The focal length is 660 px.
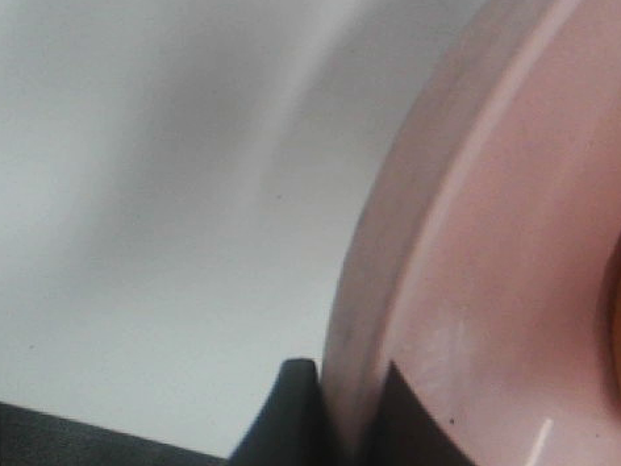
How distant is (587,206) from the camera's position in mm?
135

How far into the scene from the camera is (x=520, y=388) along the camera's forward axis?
5.48 inches

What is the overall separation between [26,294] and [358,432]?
0.407 ft

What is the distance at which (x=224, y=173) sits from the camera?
198mm

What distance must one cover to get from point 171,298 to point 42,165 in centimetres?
5.5

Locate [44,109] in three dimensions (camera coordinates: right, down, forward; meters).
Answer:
(-0.068, -0.032, 0.171)

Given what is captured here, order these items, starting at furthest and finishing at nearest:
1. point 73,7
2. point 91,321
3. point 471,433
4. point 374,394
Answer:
point 91,321 > point 73,7 > point 471,433 > point 374,394

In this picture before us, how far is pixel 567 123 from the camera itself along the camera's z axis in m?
0.122

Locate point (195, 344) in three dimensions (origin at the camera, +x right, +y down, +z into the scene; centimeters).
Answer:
(-3.7, 3.6, 21.2)

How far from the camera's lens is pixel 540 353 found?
0.461 feet

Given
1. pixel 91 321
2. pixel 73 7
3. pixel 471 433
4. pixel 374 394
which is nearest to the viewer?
pixel 374 394

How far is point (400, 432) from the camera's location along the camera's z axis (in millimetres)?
90

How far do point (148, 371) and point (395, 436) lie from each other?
136mm

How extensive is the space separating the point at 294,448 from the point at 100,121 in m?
0.122

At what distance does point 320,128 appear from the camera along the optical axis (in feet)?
0.680

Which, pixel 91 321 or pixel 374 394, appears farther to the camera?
pixel 91 321

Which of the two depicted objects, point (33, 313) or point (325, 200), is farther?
point (325, 200)

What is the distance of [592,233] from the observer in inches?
5.45

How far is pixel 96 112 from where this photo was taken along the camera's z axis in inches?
6.96

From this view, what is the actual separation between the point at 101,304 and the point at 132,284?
0.033ft

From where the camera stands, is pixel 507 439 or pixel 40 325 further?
pixel 40 325

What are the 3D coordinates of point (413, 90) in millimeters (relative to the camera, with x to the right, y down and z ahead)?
(34, -47, 218)

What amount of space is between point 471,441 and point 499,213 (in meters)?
0.048
